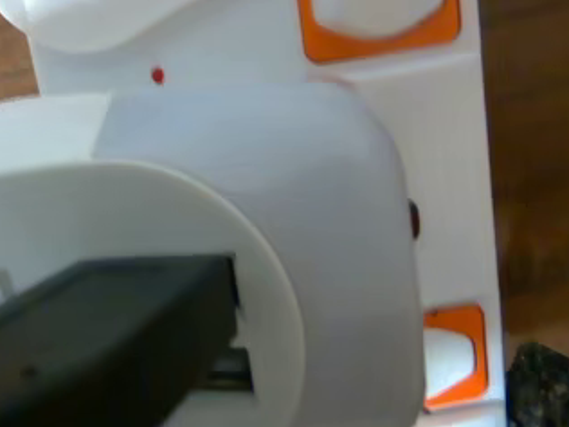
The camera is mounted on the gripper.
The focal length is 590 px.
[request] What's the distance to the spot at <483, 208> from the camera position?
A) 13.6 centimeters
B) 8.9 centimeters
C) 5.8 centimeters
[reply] B
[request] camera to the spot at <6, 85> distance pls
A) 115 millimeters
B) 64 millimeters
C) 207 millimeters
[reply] A
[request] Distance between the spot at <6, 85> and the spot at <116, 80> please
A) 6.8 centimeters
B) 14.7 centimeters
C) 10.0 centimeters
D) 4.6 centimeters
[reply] D
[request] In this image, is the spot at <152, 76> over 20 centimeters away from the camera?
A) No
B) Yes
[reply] A
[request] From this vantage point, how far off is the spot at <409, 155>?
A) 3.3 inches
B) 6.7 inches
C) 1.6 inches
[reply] A
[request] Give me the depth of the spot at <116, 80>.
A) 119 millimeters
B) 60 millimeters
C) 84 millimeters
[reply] C
